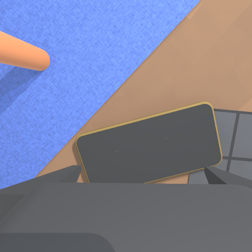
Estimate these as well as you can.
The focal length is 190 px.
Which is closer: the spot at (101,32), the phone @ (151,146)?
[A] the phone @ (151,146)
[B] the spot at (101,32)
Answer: A
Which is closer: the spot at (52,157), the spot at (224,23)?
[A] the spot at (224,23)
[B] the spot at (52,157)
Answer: A
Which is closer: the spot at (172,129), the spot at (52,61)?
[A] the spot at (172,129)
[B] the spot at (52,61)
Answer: A
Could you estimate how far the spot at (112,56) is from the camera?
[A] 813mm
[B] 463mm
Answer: A
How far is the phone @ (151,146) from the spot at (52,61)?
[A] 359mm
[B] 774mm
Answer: B
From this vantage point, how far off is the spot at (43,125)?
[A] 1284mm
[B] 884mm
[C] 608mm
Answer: B
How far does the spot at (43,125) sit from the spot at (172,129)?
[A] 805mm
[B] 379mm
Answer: A
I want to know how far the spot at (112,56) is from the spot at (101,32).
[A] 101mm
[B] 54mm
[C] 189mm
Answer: A
